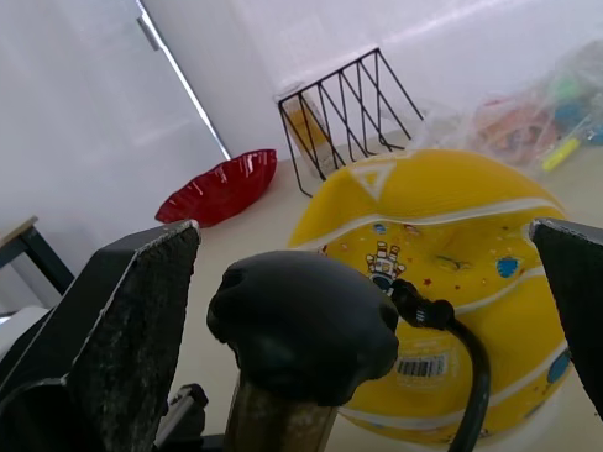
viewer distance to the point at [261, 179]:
31.0 inches
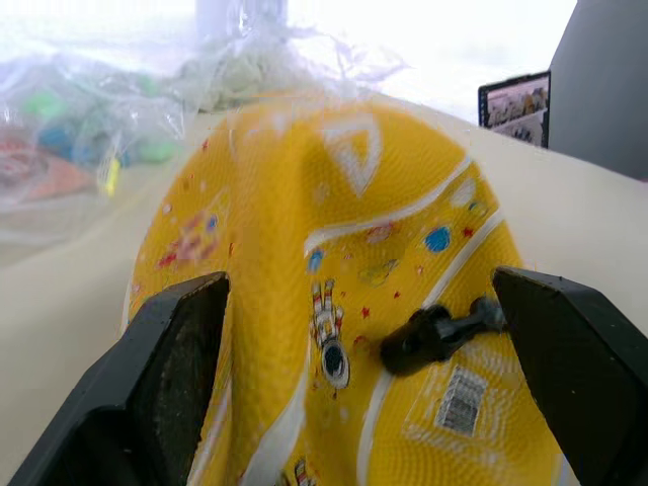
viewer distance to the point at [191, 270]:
5.1 inches
